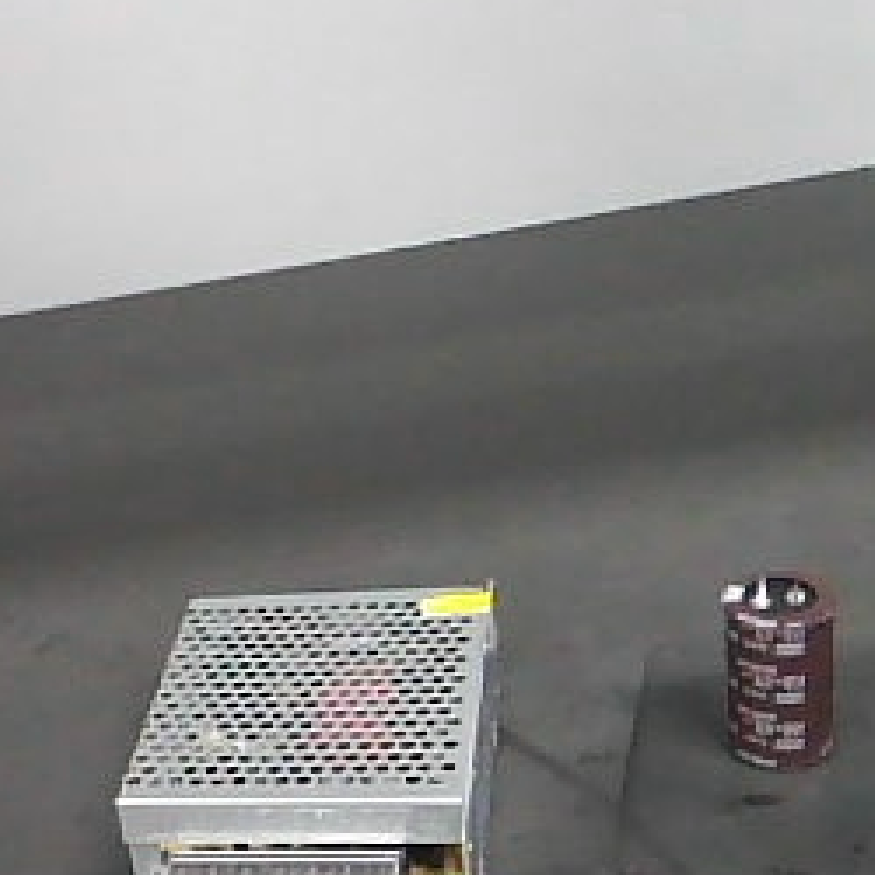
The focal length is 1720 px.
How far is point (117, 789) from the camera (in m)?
0.545
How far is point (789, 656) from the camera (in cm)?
48.1
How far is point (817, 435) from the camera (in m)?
0.675
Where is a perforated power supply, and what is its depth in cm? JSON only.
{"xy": [306, 789], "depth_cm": 46.2}
